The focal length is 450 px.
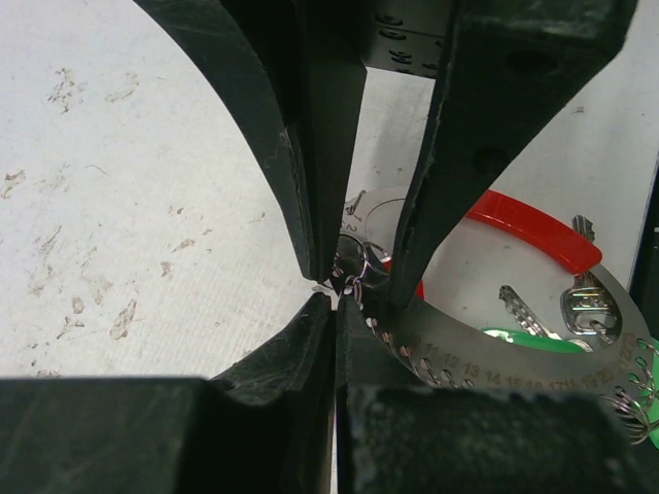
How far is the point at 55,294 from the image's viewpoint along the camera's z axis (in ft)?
0.84

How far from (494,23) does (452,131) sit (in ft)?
0.10

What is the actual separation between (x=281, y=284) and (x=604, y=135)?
170mm

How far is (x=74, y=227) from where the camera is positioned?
267 mm

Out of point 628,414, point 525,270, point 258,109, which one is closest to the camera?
point 258,109

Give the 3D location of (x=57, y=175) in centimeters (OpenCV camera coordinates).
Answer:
(-16.9, -4.4, 28.4)

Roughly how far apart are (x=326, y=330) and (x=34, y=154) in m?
0.27

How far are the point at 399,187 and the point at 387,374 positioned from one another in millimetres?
152

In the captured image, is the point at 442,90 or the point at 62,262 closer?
the point at 442,90

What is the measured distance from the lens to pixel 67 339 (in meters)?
0.24

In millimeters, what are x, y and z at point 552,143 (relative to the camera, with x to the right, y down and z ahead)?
(107, -50, 208)

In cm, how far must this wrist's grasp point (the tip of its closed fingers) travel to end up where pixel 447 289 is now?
7.3

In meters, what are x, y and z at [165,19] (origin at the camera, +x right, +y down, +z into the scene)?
(-0.030, -0.042, 0.083)

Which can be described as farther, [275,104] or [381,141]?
[381,141]

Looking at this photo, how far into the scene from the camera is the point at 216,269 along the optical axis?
23.4 centimetres

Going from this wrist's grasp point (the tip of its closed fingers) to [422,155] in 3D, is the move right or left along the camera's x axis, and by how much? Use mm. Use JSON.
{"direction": "right", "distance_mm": 20}

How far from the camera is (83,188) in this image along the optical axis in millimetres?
274

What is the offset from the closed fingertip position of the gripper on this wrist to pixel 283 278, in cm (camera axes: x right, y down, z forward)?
(-2.5, -0.3, 7.4)

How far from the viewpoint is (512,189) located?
0.677 ft

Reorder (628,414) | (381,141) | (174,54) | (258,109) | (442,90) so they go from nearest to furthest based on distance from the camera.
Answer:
1. (442,90)
2. (258,109)
3. (628,414)
4. (381,141)
5. (174,54)

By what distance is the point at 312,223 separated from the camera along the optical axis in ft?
0.45

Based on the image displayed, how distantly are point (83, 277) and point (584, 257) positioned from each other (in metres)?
0.26

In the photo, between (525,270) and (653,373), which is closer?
(653,373)

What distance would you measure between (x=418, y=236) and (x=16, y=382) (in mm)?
102

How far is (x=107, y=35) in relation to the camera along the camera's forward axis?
31.1 cm

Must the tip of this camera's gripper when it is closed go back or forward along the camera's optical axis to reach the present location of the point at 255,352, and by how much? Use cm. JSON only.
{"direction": "back", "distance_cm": 5.4}

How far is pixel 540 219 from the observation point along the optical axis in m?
0.19
